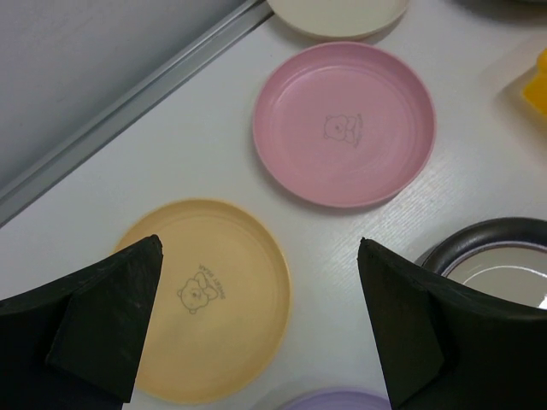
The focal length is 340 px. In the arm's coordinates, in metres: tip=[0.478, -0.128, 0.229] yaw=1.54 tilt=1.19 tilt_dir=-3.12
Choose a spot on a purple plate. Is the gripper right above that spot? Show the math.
Purple plate: at (344, 395)
Going straight down, the gripper lands at: (295, 285)
Gap right in the image ~ 0.043 m
Gap up in the image ~ -0.101 m
Image right, in the arm's axes = (cos(yaw), sin(yaw)) = (cos(1.54), sin(1.54)) = (0.031, 1.000)
Image up, in the arm's axes = (-sin(yaw), cos(yaw)) = (-1.000, 0.031)
Move = gap right * image right + gap up * image up = 0.043 * (0.031, 1.000) + (-0.101) * (-1.000, 0.031) = (0.102, 0.040) m
New position = tip + move = (0.478, -0.128) + (0.102, 0.040) = (0.580, -0.088) m
Length of the move = sqrt(0.102**2 + 0.040**2) = 0.110 m
Lined up (within 0.02 m)? 0.110 >= 0.02, so no
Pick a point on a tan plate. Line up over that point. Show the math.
Tan plate: at (220, 312)
Going straight down, the gripper lands at: (295, 285)
Gap right in the image ~ -0.077 m
Gap up in the image ~ -0.025 m
Image right, in the arm's axes = (cos(yaw), sin(yaw)) = (cos(1.54), sin(1.54)) = (0.031, 1.000)
Image up, in the arm's axes = (-sin(yaw), cos(yaw)) = (-1.000, 0.031)
Move = gap right * image right + gap up * image up = -0.077 * (0.031, 1.000) + (-0.025) * (-1.000, 0.031) = (0.023, -0.078) m
New position = tip + move = (0.478, -0.128) + (0.023, -0.078) = (0.501, -0.206) m
Length of the move = sqrt(0.023**2 + (-0.078)**2) = 0.081 m
Lined up already (within 0.02 m)? 0.081 >= 0.02, so no
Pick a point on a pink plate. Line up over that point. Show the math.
Pink plate: at (344, 119)
Going straight down, the gripper lands at: (295, 285)
Gap right in the image ~ 0.063 m
Gap up in the image ~ 0.186 m
Image right, in the arm's axes = (cos(yaw), sin(yaw)) = (cos(1.54), sin(1.54)) = (0.031, 1.000)
Image up, in the arm's axes = (-sin(yaw), cos(yaw)) = (-1.000, 0.031)
Move = gap right * image right + gap up * image up = 0.063 * (0.031, 1.000) + 0.186 * (-1.000, 0.031) = (-0.184, 0.069) m
New position = tip + move = (0.478, -0.128) + (-0.184, 0.069) = (0.294, -0.059) m
Length of the move = sqrt((-0.184)**2 + 0.069**2) = 0.197 m
Lined up already (within 0.02 m)? 0.197 >= 0.02, so no
